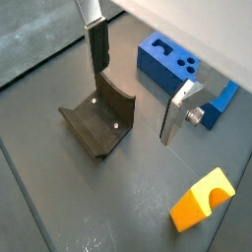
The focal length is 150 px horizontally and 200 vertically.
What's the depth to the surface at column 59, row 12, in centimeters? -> 45.0 cm
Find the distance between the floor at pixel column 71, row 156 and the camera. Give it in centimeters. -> 31.3 cm
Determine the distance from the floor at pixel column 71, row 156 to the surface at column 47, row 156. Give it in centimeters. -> 4.8 cm
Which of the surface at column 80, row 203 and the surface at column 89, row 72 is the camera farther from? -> the surface at column 89, row 72
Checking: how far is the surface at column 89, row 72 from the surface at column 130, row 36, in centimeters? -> 17.3 cm
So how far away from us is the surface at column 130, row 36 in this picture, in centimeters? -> 49.6 cm
